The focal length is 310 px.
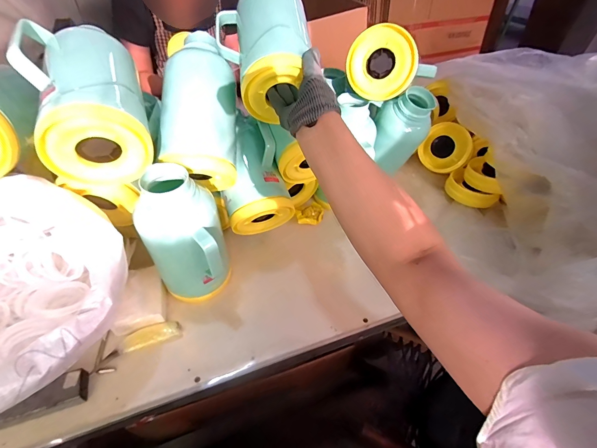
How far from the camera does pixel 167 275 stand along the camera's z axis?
56.6 centimetres

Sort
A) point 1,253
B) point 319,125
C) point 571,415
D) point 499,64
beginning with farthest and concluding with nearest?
1. point 499,64
2. point 1,253
3. point 319,125
4. point 571,415

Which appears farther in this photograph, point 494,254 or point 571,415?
point 494,254

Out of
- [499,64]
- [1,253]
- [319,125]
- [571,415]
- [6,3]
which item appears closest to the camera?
[571,415]

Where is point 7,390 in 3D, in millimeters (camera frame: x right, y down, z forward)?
(-333, 190, 352)

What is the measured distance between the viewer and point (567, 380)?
17.9 cm

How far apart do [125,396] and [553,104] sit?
1.011 metres

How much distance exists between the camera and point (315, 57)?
1.521 ft

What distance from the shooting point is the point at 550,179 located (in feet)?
1.994

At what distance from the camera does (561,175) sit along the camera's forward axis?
0.584 metres

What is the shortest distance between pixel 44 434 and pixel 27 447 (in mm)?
23

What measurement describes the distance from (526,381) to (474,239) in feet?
2.000

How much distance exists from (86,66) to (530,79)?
87.5cm

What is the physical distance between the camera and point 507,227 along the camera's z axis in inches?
30.19

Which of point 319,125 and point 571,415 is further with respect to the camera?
point 319,125

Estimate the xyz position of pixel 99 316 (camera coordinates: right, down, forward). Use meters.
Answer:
(-0.268, 0.124, 0.415)

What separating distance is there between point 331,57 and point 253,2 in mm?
815

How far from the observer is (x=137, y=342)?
0.539 meters

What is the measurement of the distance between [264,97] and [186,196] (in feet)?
0.699

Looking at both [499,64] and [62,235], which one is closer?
[62,235]

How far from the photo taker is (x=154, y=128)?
1.771 feet

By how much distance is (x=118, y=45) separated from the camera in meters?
0.497

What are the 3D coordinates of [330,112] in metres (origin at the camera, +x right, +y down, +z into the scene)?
(0.042, -0.144, 0.397)
